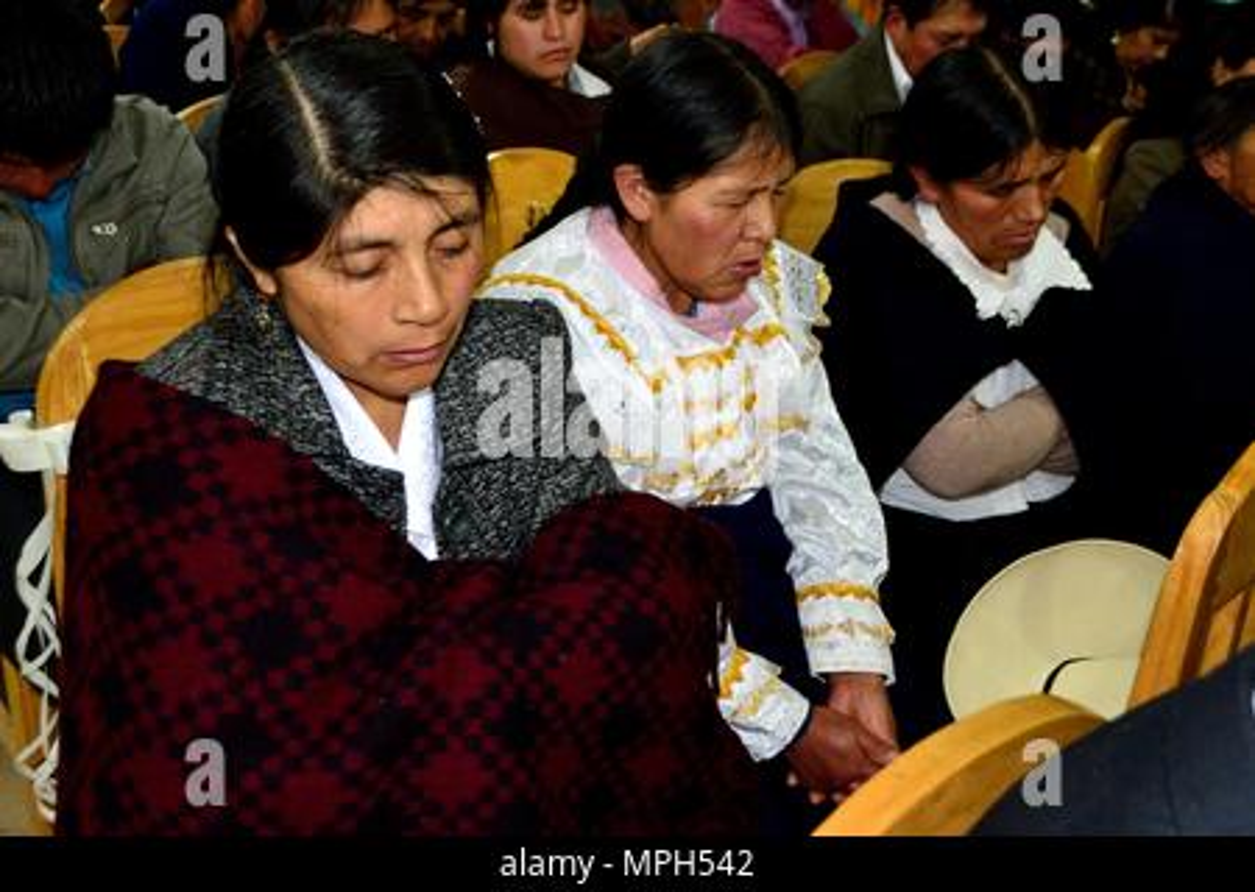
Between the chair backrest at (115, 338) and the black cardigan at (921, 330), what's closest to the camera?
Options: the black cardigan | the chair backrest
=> the chair backrest
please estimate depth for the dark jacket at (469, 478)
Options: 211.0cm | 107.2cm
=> 211.0cm
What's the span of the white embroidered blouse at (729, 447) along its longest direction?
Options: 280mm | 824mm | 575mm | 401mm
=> 575mm
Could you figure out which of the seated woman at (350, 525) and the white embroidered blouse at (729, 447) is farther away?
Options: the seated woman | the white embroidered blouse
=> the white embroidered blouse
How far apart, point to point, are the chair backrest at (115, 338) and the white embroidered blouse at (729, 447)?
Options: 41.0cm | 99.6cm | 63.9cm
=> 63.9cm
